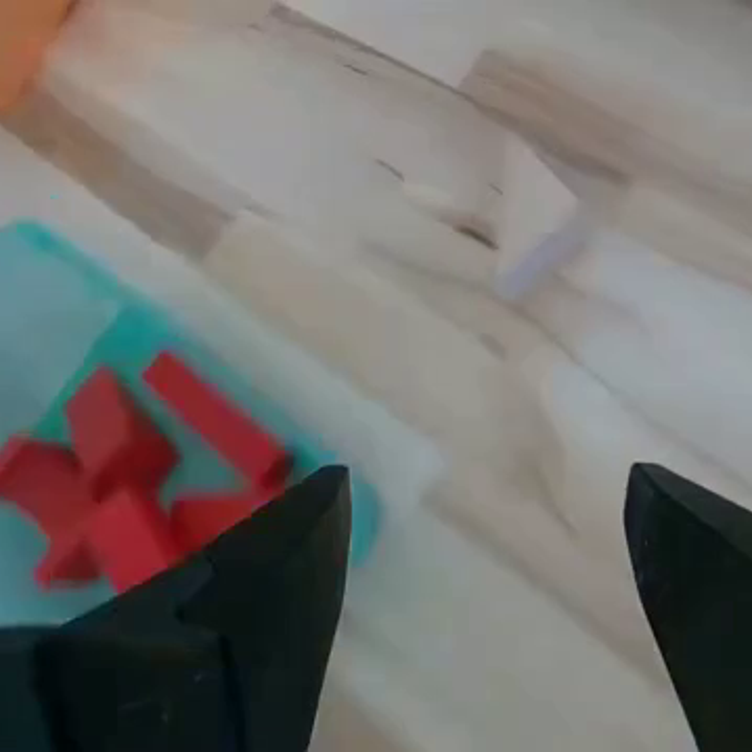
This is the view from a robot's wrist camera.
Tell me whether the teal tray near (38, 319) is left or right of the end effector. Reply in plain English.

For alignment with the teal tray, the direction of travel is left.

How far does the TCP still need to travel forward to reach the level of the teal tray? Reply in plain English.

Measured along the approach axis, the fingertips are short of the teal tray by 19 centimetres.

